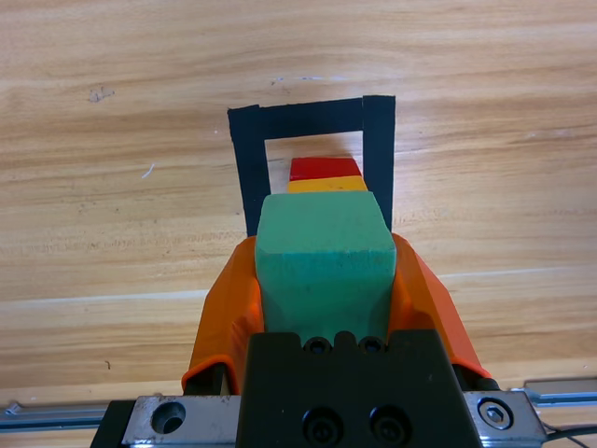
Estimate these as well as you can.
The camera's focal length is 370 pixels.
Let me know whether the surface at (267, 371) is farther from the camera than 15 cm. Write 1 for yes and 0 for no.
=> 0
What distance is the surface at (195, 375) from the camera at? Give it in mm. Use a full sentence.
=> The range from the camera to the surface at (195, 375) is 85 mm.
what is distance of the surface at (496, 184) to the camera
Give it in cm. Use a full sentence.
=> Along the camera's viewing axis, the surface at (496, 184) is 24.3 cm out.
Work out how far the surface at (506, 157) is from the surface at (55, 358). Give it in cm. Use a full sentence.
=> distance from the surface at (506, 157) to the surface at (55, 358) is roughly 38.4 cm
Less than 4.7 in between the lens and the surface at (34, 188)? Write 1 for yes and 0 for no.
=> 0
